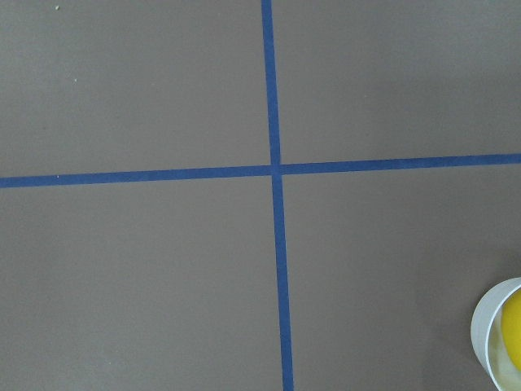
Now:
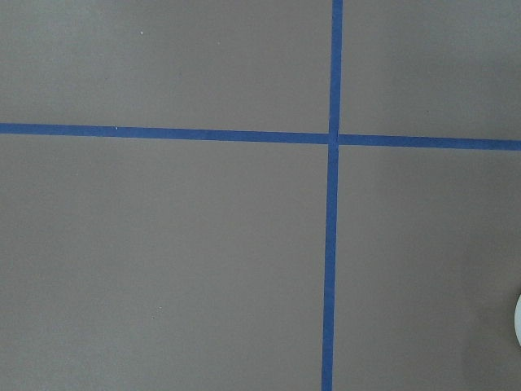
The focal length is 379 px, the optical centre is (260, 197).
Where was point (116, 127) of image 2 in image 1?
[57, 176]
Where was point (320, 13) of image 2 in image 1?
[252, 45]
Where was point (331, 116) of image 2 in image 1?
[272, 147]
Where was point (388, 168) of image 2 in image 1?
[333, 194]
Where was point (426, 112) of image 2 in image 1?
[366, 135]
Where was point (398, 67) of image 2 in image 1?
[334, 92]
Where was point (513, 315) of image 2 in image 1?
[469, 330]
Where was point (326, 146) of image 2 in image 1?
[270, 177]
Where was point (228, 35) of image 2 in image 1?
[162, 75]
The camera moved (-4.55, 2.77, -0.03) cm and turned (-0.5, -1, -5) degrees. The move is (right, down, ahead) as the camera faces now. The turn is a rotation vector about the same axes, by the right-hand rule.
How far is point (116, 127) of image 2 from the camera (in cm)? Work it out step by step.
Match in image 1: (57, 176)
Lens distortion: small
With the camera's turn undone = (57, 176) rotated by (0.5, 1, 5) degrees = (68, 156)
Parallax in x = 68 - 116 = -48 px
Pixels from centre = 68 - 260 = -192 px
Depth = (focal length * move right - pixels from centre * move ahead) / parallax = (379 * (-4.55) - (-192) * (-0.03)) / (-48) = (-1724.45 - 5.76) / (-48) = -1730.21 / (-48) = 36.0 cm
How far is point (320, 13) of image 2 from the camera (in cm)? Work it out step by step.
Match in image 1: (252, 45)
Lens distortion: small
With the camera's turn undone = (252, 45) rotated by (0.5, 1, 5) degrees = (272, 41)
Parallax in x = 272 - 320 = -48 px
Pixels from centre = 272 - 260 = 12 px
Depth = (focal length * move right - pixels from centre * move ahead) / parallax = (379 * (-4.55) - 12 * (-0.03)) / (-48) = (-1724.45 - (-0.36)) / (-48) = -1724.09 / (-48) = 35.9 cm
